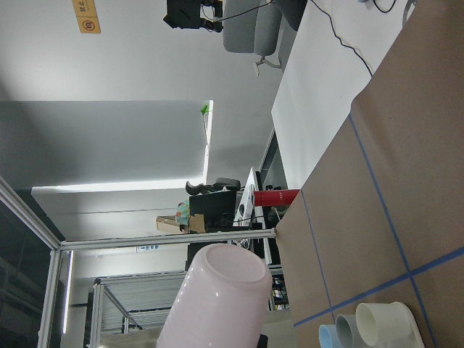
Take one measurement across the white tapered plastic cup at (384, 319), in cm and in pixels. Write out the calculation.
Actual span: about 9.5 cm
Opposite edges: (358, 326), (407, 314)
Span in pixels = sqrt((407 - 358)^2 + (326 - 314)^2) = 50 px
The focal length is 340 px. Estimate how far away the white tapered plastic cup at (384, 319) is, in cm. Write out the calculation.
Depth = focal length * actual span / span in pixels = 340 * 9.5 / 50 = 64.6 cm
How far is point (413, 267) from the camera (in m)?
0.626
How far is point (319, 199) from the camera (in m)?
1.033
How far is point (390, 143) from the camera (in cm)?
67.9
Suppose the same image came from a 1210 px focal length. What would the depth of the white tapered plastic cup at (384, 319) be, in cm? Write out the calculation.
Depth = focal length * actual span / span in pixels = 1210 * 9.5 / 50 = 229.9 cm
